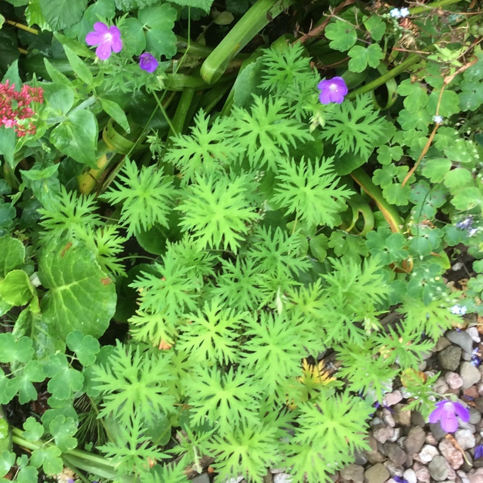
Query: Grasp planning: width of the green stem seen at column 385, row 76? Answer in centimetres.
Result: 0.6 cm, roughly.
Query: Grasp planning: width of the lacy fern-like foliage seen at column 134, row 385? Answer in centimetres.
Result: 6.3 cm, roughly.
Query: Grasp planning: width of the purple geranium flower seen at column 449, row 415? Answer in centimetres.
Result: 3.1 cm, roughly.
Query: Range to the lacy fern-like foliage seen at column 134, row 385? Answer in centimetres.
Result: It's about 47.6 cm away.
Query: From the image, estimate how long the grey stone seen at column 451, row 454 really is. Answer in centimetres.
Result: About 2.8 cm, I think.
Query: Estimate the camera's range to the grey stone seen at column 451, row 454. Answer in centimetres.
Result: Maybe 56.1 cm.
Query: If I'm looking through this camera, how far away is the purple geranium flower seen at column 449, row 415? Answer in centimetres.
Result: It's 51.2 cm away.
